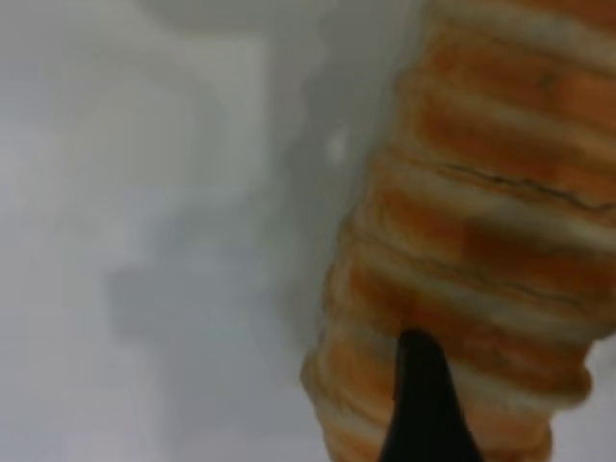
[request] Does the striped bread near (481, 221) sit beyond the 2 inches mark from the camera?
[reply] Yes.
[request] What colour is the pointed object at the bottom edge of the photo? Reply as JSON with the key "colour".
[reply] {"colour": "black"}
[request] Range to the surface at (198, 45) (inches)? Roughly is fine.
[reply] ~5 inches.
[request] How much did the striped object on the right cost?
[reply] The photo can't show what the striped object cost, so I can't tell.
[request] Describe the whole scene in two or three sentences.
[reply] A blurry, ridged object with orange-brown and paler stripes fills much of the right side, resting on a pale grey or white surface. A dark, pointed shape, probably part of the gripper, reaches up from the bottom edge in front of it. Soft grey shadows fall across the surface on the left.
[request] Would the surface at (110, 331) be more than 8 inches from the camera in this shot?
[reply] No.
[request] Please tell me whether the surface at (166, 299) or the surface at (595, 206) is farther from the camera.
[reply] The surface at (166, 299).
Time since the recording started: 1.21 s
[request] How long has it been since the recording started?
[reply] It has been 1.21 s since the recording started.
